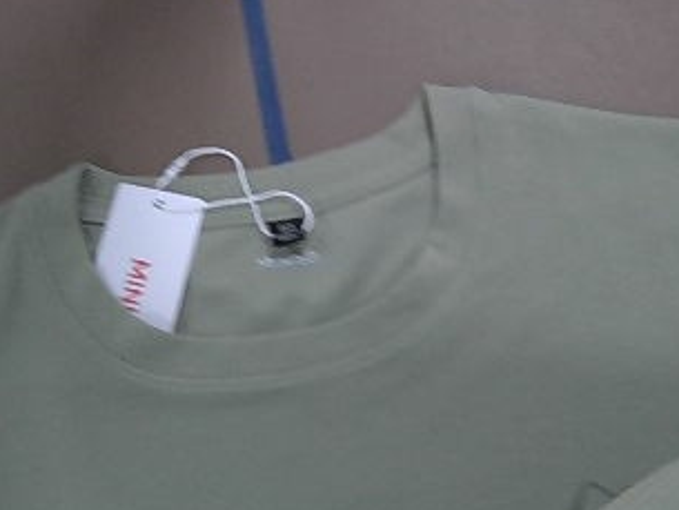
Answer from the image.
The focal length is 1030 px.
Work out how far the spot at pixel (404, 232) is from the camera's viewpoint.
45.0 cm
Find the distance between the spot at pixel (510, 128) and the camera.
46.2 cm
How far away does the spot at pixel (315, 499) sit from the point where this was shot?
41.8 cm
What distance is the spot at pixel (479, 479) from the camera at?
41.8 cm
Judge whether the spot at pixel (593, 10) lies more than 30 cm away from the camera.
yes
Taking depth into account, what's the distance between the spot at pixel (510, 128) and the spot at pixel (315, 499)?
18.4 cm
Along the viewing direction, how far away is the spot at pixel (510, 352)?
43.3 cm
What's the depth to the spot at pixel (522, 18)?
47.8 cm
